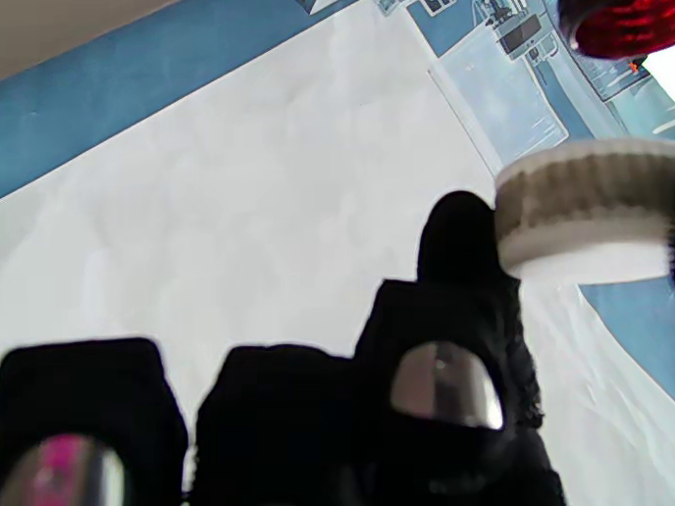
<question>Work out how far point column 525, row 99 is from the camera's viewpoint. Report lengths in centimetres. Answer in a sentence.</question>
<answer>From the lens, point column 525, row 99 is about 89.4 centimetres away.</answer>
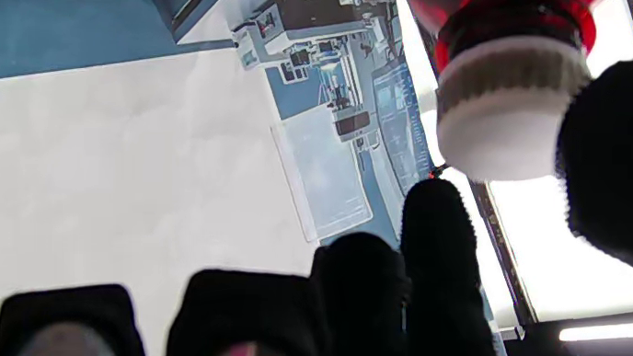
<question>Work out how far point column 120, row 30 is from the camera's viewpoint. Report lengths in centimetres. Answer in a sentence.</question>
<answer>From the lens, point column 120, row 30 is about 66.0 centimetres away.</answer>
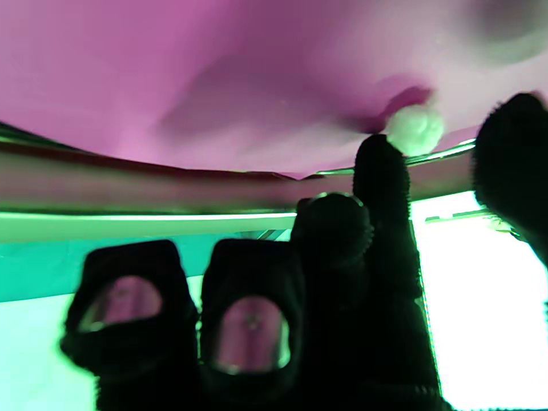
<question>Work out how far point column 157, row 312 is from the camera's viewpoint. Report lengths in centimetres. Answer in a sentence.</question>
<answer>From the lens, point column 157, row 312 is about 6.2 centimetres away.</answer>
